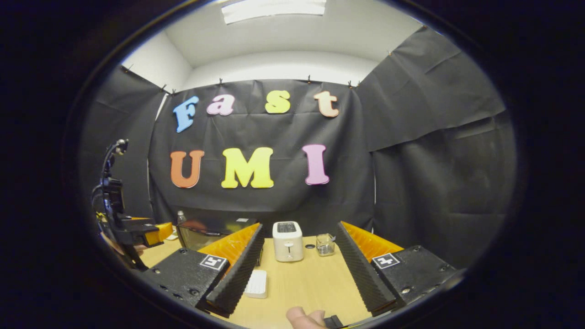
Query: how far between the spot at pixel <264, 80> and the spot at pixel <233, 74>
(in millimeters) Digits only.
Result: 372
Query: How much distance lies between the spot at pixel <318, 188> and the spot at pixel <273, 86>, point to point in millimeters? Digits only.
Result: 1030
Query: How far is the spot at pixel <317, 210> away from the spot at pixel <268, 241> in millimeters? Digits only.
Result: 405
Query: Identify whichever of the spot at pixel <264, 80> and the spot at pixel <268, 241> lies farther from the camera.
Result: spot at pixel <264, 80>
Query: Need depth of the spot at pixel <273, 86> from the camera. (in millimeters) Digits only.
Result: 1089
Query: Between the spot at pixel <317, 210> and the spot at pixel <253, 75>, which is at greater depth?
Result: spot at pixel <253, 75>
